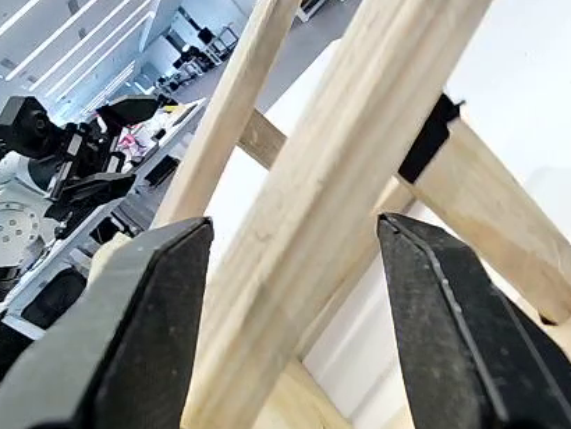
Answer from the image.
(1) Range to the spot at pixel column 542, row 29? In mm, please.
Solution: About 363 millimetres.
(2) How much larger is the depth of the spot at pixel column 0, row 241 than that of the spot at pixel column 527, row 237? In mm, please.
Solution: About 239 millimetres.
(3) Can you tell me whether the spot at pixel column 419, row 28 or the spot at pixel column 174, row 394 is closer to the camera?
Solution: The spot at pixel column 174, row 394.
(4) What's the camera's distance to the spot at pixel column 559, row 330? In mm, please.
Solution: About 191 millimetres.
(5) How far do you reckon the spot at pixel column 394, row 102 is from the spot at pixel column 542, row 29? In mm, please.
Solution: About 344 millimetres.
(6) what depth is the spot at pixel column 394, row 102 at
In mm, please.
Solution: About 109 millimetres.
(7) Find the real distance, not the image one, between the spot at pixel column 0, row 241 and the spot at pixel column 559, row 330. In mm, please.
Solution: About 447 millimetres.
